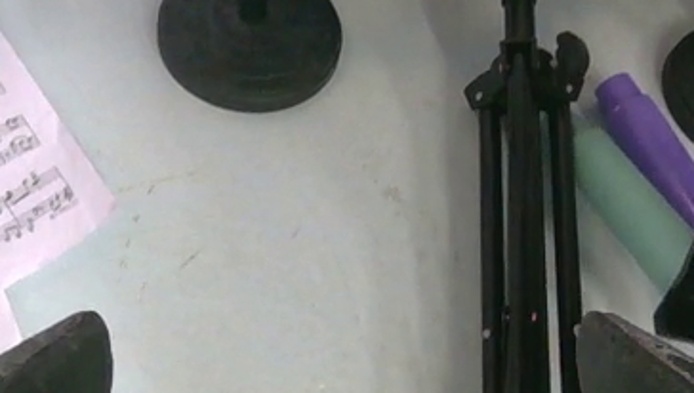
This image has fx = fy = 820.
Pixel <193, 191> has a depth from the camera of 457mm.
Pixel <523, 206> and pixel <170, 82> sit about 217mm from each other.
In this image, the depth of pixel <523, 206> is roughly 441mm.
